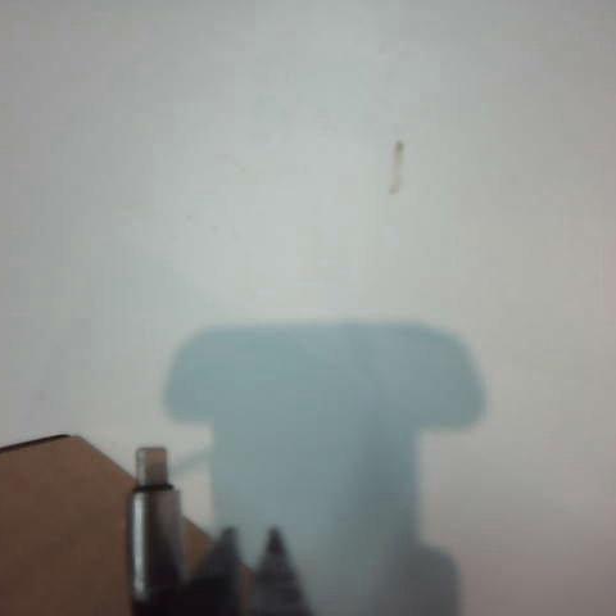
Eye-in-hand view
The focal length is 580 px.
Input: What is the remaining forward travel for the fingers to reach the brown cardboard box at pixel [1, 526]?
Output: 2.4 centimeters
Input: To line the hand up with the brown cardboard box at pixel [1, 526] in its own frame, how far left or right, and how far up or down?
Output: 5.8 centimeters to the left; 2.5 centimeters down
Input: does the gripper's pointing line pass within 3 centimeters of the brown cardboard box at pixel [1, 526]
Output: No
